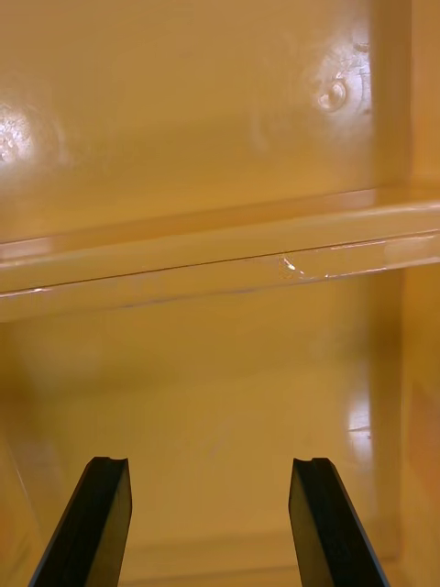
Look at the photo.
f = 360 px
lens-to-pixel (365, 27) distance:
0.199 meters
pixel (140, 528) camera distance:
0.300 meters
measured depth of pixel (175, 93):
0.208 meters
